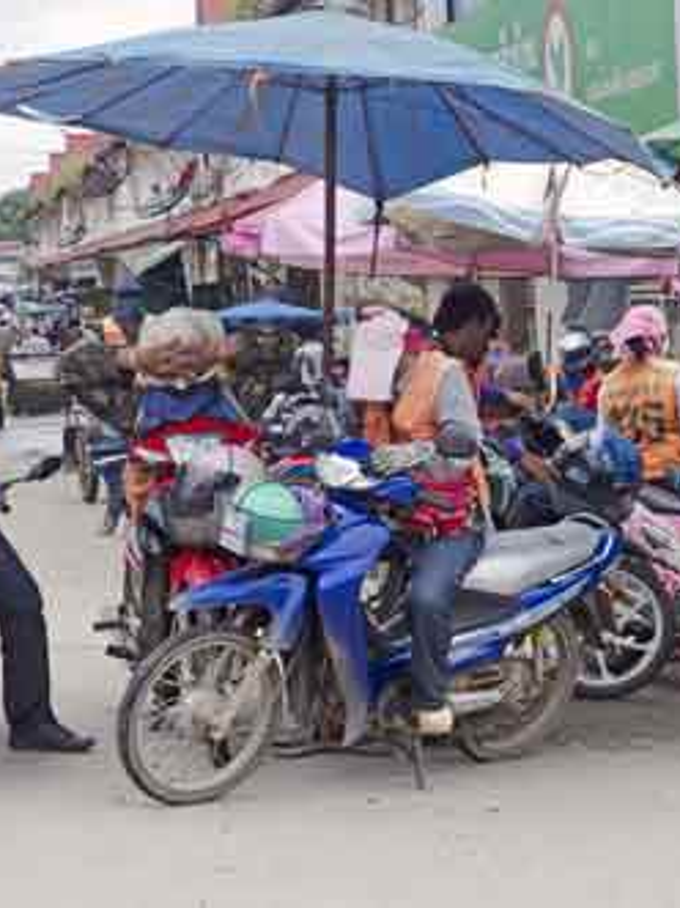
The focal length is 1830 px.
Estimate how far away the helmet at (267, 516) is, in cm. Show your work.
Edge pixels: (221, 520), (328, 520)
Physical span ≈ 34.6 cm
Span in pixels = 328 - 221 = 107 px
Depth = focal length · physical span / span in pixels = 1830 · 34.6 / 107 = 591.8 cm
